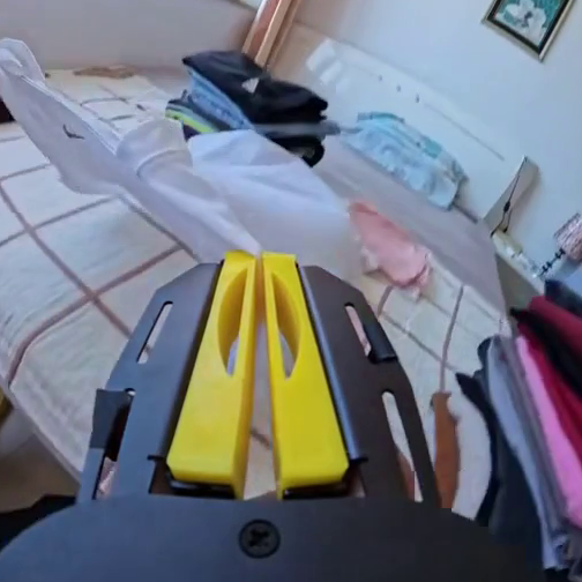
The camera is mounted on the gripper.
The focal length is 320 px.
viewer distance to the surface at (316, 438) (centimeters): 7
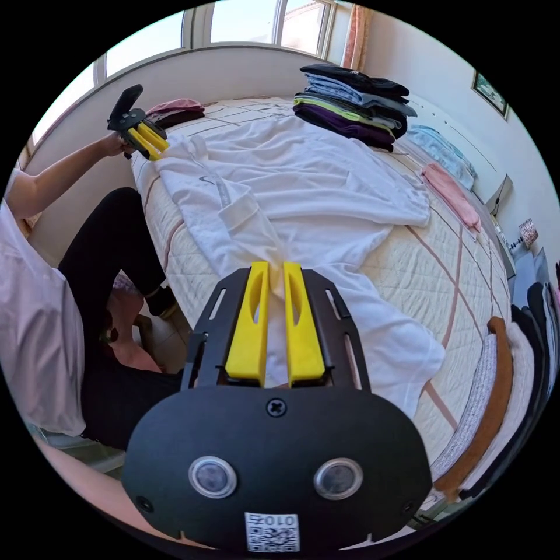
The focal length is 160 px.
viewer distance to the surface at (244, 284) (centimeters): 10
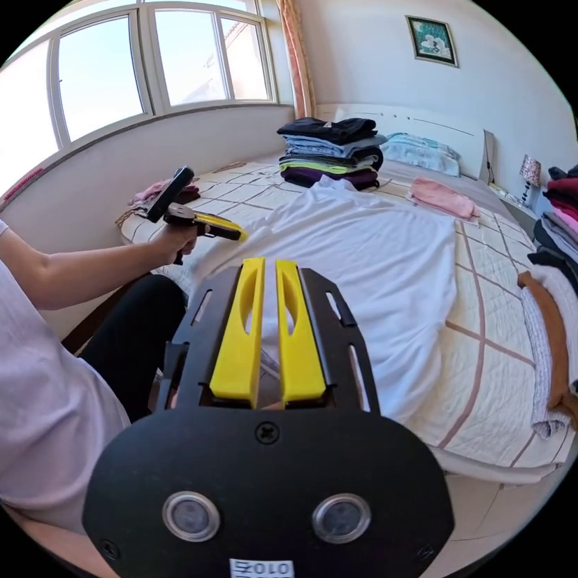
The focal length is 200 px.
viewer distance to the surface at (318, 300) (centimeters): 9
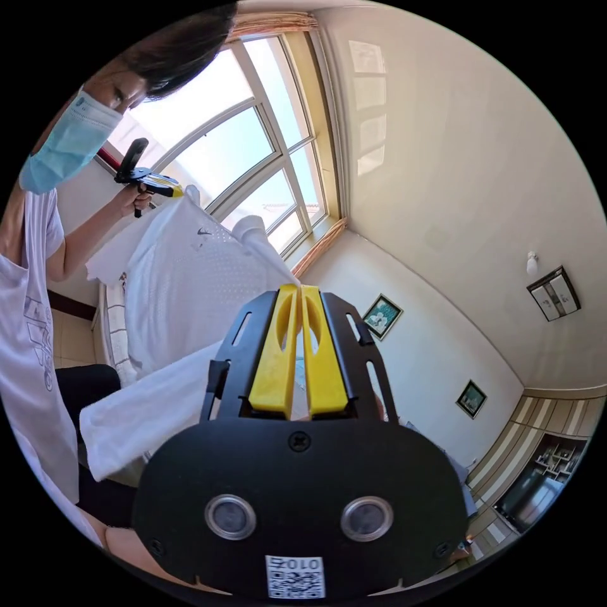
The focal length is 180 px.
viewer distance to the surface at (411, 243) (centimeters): 215
